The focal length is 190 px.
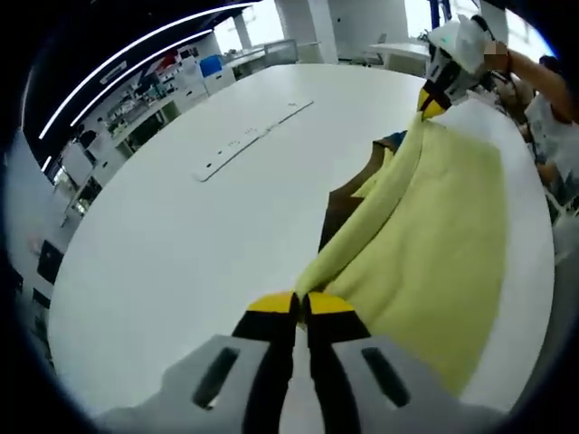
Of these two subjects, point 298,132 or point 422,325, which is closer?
point 422,325

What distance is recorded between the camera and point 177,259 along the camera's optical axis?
0.200 metres

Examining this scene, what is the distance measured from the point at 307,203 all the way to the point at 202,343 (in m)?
0.188

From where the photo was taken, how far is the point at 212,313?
15.5cm

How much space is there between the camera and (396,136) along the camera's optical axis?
246 millimetres

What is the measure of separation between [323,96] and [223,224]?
381mm

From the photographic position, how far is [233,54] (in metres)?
3.526

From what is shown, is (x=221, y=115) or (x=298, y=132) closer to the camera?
(x=298, y=132)

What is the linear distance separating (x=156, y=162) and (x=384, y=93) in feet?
2.054

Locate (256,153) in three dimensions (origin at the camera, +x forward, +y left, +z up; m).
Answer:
(0.295, 0.067, 0.097)

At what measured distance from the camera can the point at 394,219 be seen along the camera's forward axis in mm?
156

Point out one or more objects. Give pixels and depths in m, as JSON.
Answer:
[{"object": "white table", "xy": [172, 226], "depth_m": 0.238}, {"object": "yellow garment", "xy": [425, 245], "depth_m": 0.134}]

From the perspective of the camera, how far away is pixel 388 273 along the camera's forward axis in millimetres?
127

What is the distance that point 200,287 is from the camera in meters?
0.174

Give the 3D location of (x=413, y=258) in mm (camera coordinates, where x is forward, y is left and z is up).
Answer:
(131, -94, -37)

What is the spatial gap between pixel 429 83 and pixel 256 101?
1.436 feet

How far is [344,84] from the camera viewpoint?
0.440 metres

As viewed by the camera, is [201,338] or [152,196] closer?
[201,338]
